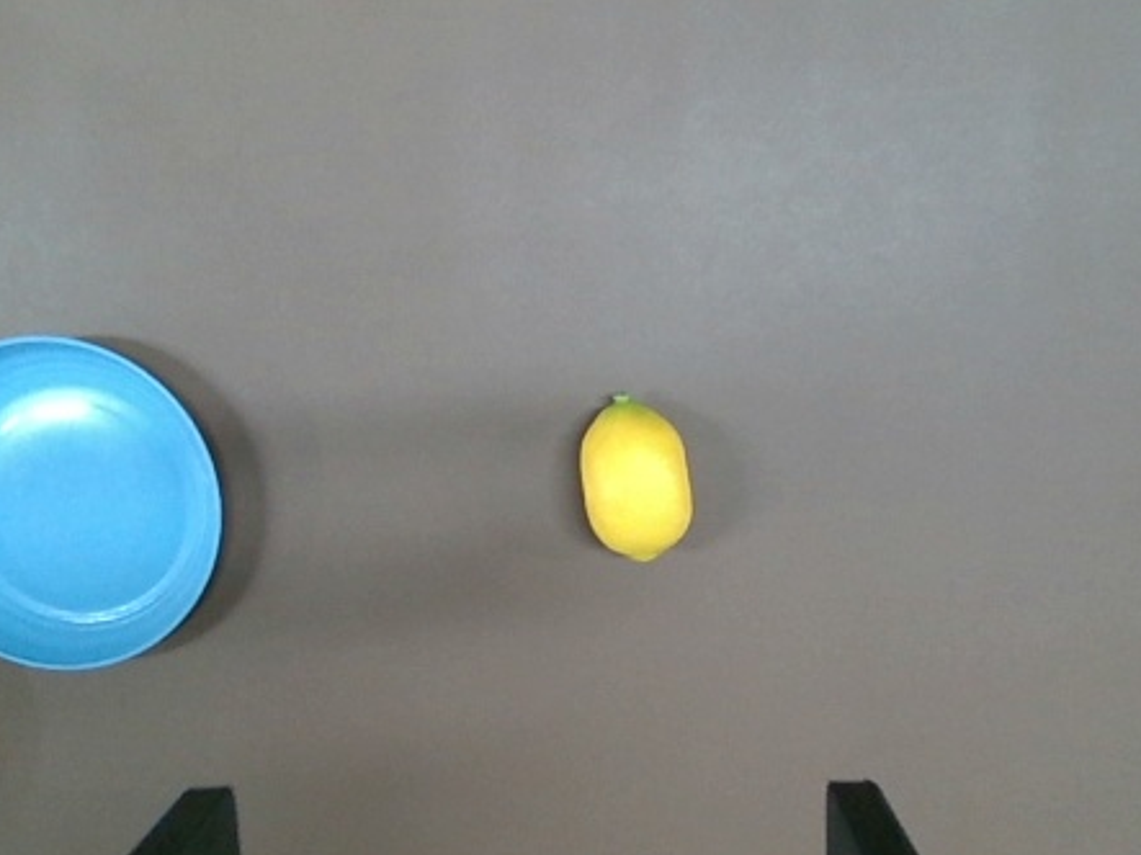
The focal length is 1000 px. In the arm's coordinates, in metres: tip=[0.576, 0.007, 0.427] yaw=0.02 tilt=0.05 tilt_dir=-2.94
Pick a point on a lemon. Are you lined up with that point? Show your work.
Lemon: pixel (632, 462)
Where the gripper would land: (607, 459)
Gap right in the picture ≈ 0.013 m
Gap up in the picture ≈ -0.001 m
Picture right, in the arm's axes = (cos(yaw), sin(yaw)) = (cos(0.02), sin(0.02)) = (1.000, 0.020)
Picture up, in the arm's axes = (-sin(yaw), cos(yaw)) = (-0.020, 1.000)
Move = gap right × picture right + gap up × picture up = 0.013 × (1.000, 0.020) + (-0.001) × (-0.020, 1.000) = (0.013, -0.001) m
New position = tip + move = (0.576, 0.007) + (0.013, -0.001) = (0.589, 0.006) m
Length of the move = √(0.013² + (-0.001)²) = 0.013 m
Lined up (within 0.02 m)? 0.013 < 0.02, so yes
